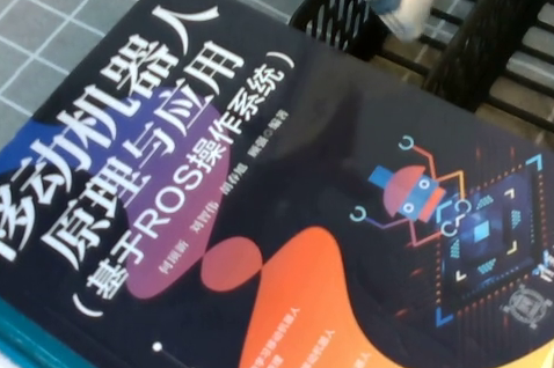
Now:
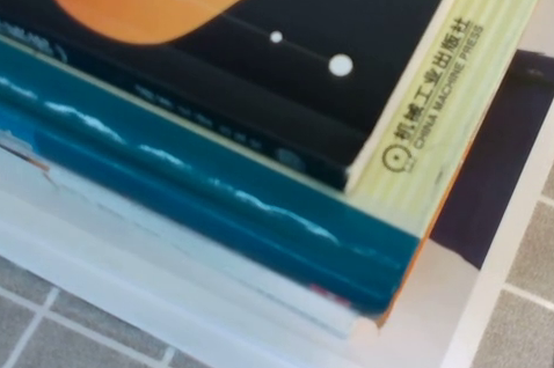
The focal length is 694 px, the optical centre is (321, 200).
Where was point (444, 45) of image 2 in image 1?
out of view
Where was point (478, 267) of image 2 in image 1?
out of view
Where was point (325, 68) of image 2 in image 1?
out of view
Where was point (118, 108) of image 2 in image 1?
out of view
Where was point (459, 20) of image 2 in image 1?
out of view
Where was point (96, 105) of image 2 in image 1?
out of view
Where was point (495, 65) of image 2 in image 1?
out of view
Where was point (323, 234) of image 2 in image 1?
out of view
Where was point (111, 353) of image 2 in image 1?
out of view
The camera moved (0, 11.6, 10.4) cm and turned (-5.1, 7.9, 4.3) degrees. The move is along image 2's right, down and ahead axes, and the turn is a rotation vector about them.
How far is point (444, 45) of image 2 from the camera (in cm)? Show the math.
Same point in image 1: out of view, so can't triangulate
Depth: about 16.6 cm
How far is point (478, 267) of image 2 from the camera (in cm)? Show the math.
Same point in image 1: out of view, so can't triangulate
Depth: about 22.0 cm
